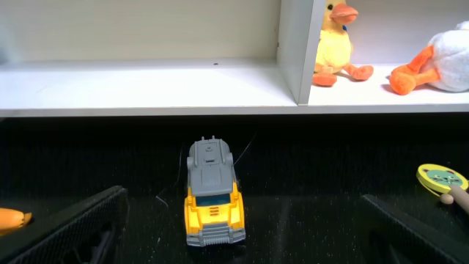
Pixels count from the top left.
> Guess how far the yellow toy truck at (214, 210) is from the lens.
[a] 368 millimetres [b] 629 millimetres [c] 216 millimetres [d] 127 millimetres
c
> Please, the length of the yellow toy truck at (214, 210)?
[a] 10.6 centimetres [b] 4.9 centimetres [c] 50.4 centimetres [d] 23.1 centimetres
a
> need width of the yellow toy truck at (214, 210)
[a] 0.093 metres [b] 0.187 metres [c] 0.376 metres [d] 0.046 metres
d
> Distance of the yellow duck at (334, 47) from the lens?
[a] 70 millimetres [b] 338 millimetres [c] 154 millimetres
b
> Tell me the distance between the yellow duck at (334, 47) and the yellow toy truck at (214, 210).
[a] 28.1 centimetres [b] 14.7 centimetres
a
